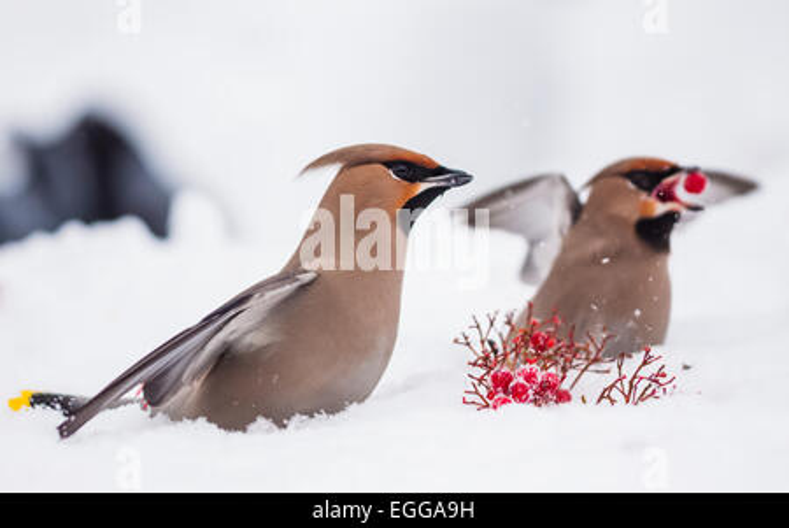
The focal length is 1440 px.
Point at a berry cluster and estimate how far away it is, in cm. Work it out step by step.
Location: (553, 365)
Edges: (454, 341), (674, 379)
Size in the image = √((674 − 454)² + (379 − 341)²) = 223 px
Physical size ≈ 7.2 cm
Distance = focal length × physical size / size in the image = 1440 × 7.2 / 223 = 46.5 cm
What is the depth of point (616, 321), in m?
0.522
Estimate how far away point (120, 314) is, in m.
0.582
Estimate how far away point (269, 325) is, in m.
0.442
